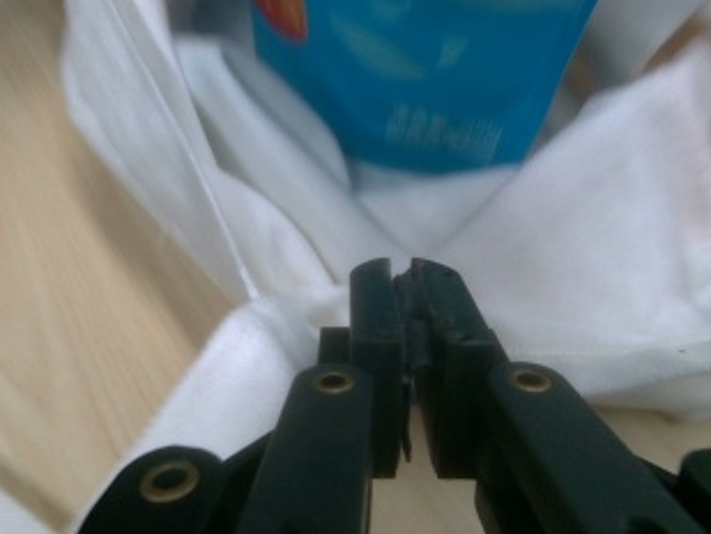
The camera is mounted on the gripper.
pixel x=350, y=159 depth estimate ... 18 centimetres
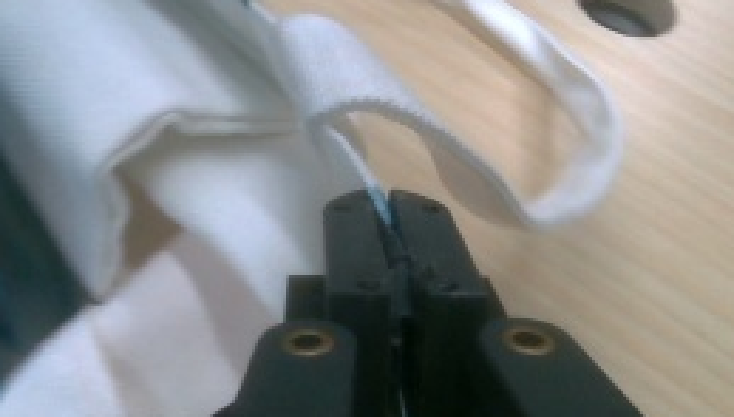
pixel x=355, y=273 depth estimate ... 8 centimetres
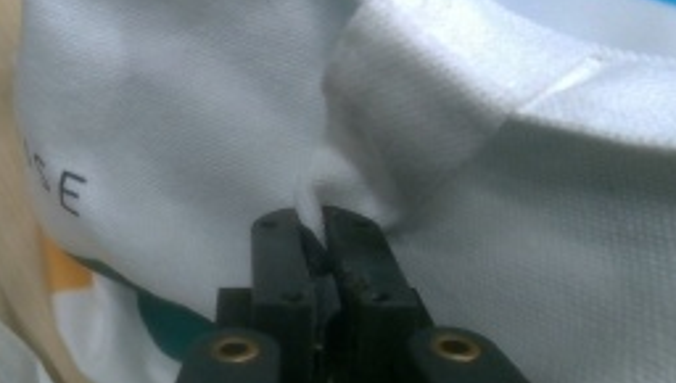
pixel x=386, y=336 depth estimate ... 8 centimetres
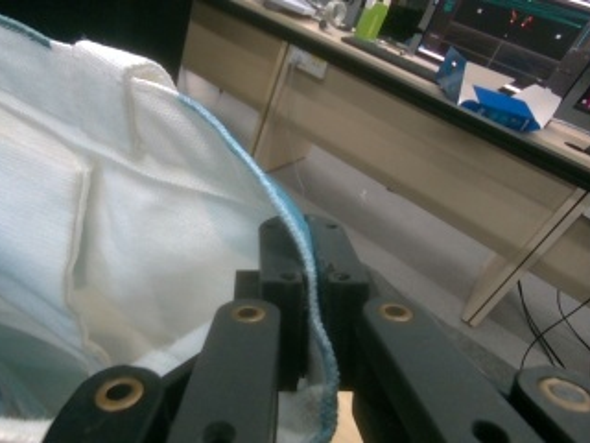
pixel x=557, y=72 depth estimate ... 163 centimetres
